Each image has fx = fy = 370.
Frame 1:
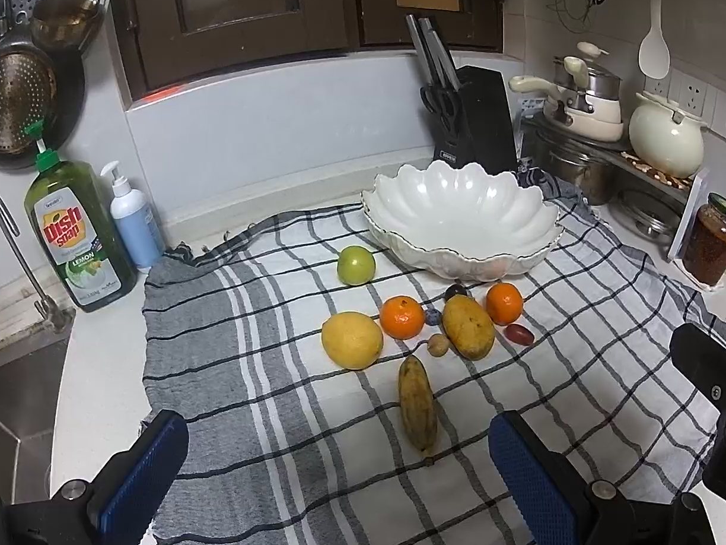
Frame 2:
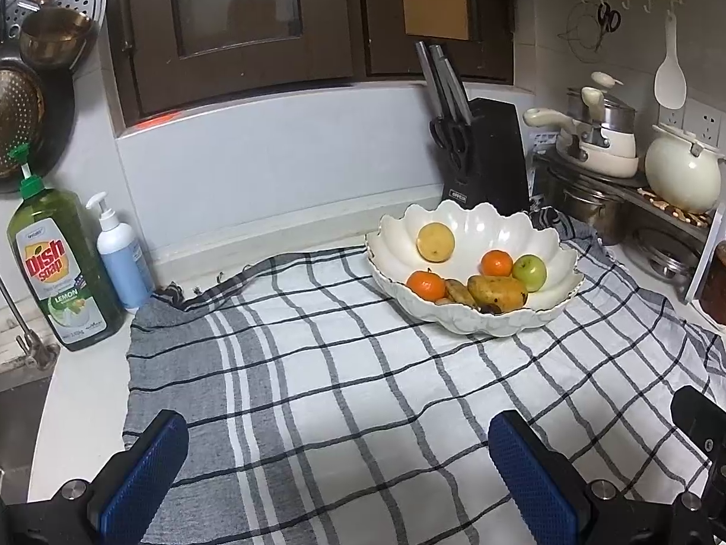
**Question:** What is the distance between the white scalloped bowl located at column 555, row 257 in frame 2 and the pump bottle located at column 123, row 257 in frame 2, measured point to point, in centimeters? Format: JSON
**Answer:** {"estimate_cm": 60.0}

